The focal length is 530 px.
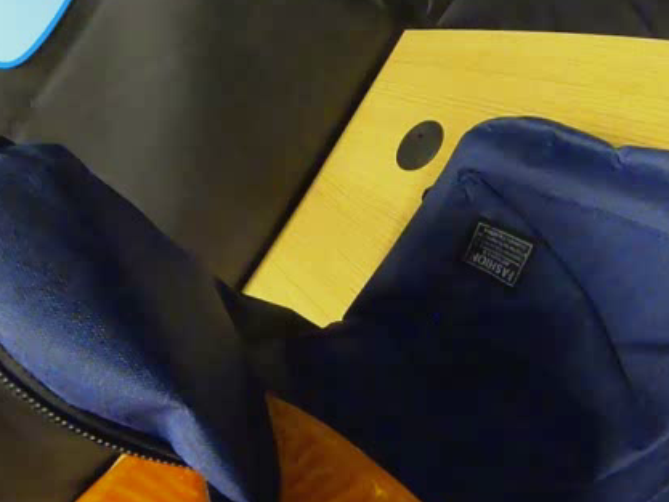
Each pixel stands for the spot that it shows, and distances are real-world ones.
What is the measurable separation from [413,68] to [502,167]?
39.5 cm

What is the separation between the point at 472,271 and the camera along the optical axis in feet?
0.938

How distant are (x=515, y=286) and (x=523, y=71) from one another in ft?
1.048

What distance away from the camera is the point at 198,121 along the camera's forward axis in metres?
0.545

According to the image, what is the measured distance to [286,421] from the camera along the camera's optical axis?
123 mm

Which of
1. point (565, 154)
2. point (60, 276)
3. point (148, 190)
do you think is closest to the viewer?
point (60, 276)

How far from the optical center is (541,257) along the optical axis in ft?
0.857

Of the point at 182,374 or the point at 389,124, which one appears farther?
the point at 389,124

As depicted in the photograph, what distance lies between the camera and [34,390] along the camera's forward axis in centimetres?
9.5

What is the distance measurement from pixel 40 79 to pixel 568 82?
0.520 metres

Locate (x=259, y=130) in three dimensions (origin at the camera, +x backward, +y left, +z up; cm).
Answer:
(-59.5, 8.9, 16.4)

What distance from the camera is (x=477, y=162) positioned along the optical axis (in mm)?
305

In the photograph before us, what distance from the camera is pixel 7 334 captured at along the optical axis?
0.304 ft

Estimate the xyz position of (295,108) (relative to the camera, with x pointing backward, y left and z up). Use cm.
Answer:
(-61.6, 4.5, 20.2)

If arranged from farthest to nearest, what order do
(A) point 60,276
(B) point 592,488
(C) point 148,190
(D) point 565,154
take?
1. (C) point 148,190
2. (D) point 565,154
3. (B) point 592,488
4. (A) point 60,276

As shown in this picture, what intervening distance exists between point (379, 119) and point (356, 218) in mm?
162

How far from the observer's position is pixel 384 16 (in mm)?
660

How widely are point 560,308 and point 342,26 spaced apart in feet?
1.761

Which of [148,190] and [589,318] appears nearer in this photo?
[589,318]

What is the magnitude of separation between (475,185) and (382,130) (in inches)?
13.20

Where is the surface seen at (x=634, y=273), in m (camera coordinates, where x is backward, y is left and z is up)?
(-0.222, -0.148, -0.017)

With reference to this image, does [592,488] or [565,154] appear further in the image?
[565,154]

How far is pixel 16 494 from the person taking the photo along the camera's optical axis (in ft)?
1.824
